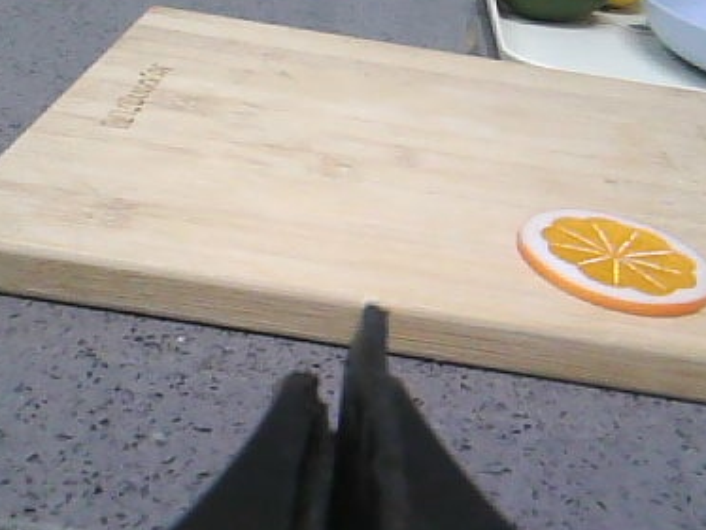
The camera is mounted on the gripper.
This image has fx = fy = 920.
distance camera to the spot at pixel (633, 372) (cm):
25.2
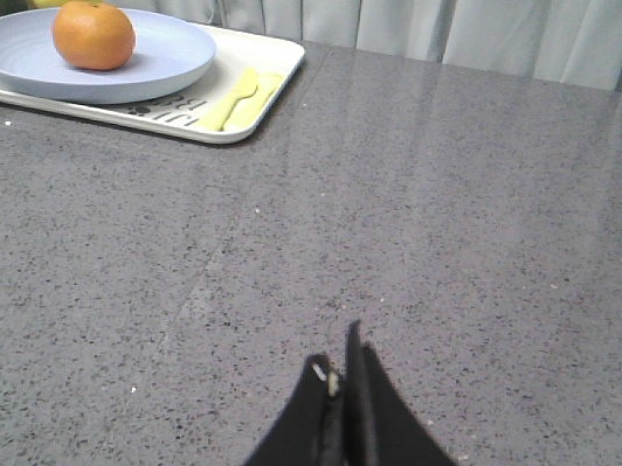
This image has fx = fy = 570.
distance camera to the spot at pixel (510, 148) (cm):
54.6
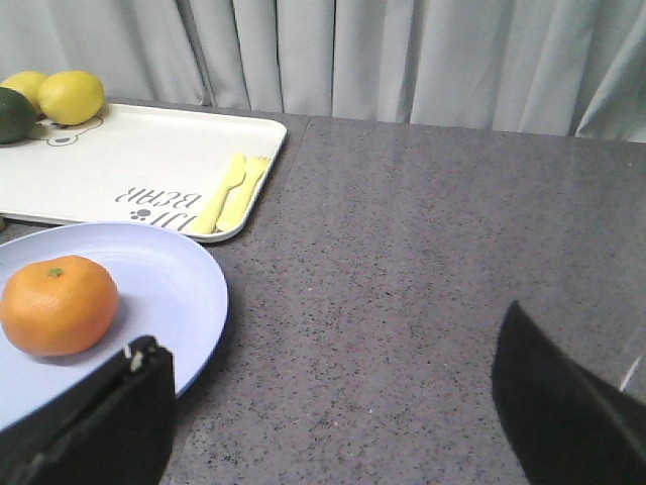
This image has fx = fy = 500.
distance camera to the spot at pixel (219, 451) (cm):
30.8
